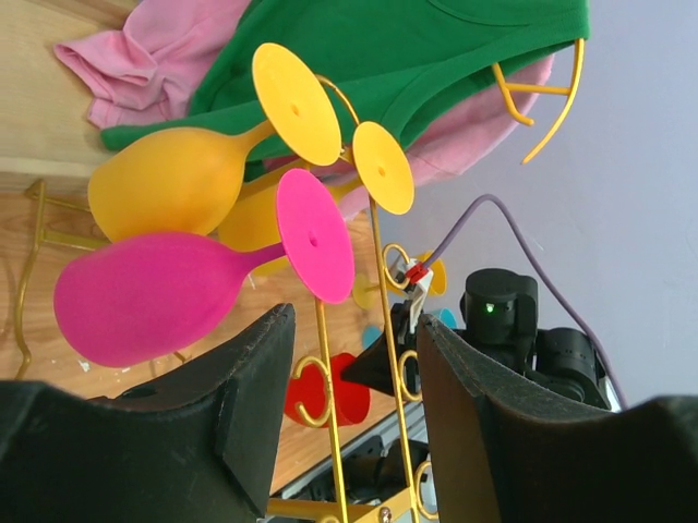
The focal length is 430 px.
How far are you from the green garment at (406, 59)? Measure from the fingertips. (in centimetres) -> 36.0
